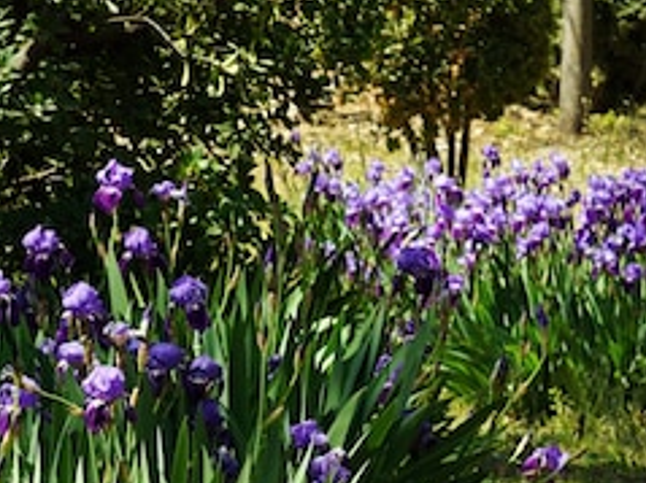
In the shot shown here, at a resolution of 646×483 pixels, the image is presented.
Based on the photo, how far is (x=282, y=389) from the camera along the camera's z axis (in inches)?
166

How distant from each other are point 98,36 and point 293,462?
204cm

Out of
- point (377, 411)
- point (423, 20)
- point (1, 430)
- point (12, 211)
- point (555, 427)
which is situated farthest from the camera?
point (423, 20)

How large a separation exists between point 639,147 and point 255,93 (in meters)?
12.5

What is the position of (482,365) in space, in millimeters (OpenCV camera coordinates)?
(575, 452, 6814)

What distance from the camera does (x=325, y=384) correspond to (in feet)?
14.9

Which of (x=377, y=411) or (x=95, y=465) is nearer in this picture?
(x=95, y=465)

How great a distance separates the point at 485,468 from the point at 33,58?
1.82 m

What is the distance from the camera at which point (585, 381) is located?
267 inches

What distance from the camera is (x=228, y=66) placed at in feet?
17.3

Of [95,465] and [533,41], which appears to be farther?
[533,41]

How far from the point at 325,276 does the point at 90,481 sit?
168cm

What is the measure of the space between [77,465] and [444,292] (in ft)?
6.23

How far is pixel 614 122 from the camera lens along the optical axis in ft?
63.5

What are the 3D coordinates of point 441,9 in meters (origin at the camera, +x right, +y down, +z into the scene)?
(0.80, -1.58, 12.87)

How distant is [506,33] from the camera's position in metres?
14.2

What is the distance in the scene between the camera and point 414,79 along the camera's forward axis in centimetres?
1319

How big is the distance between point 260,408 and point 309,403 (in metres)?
0.37

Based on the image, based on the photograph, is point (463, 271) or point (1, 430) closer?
point (1, 430)

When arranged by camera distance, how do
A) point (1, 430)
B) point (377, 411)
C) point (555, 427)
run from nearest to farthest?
1. point (1, 430)
2. point (377, 411)
3. point (555, 427)

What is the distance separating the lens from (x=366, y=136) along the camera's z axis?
17069mm

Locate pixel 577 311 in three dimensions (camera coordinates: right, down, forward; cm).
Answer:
(92, 26, 689)

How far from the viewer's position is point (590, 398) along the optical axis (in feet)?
22.2
